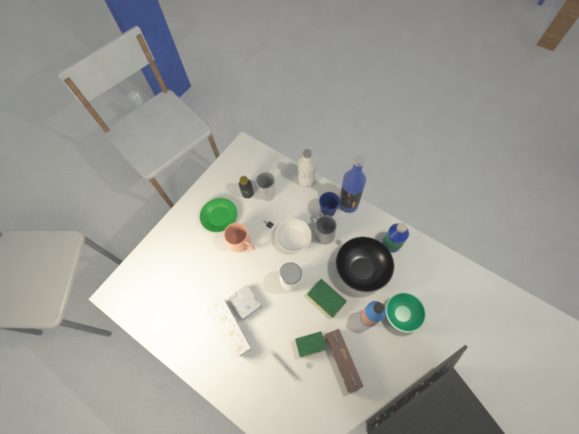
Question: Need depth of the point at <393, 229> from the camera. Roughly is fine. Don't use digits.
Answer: one thousand one hundred seventy-five millimetres

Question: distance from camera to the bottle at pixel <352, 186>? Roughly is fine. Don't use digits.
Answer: one thousand one hundred seventy-one millimetres

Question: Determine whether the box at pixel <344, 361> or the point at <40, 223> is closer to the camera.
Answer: the box at pixel <344, 361>

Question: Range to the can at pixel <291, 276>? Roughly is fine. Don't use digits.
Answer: one thousand one hundred thirty-eight millimetres

